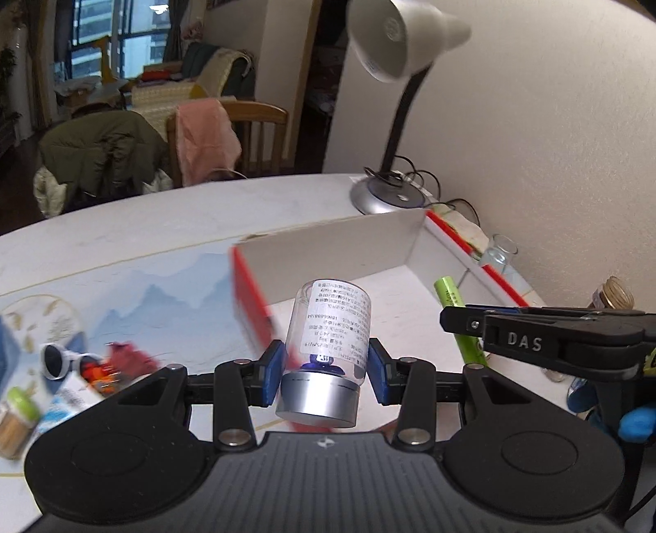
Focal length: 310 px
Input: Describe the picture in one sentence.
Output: A black robot gripper holds a clear container with a silver cap and a printed label above a cluttered white table, with a desk lamp, an open red-and-white box and chairs beyond.
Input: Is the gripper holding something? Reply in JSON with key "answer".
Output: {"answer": "yes"}
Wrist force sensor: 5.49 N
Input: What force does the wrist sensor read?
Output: The wrist force sensor reads 5.49 N.
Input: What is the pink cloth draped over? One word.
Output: Chair
Input: What's the camera's distance to the worktop located at (123, 229)?
Output: around 17.3 in
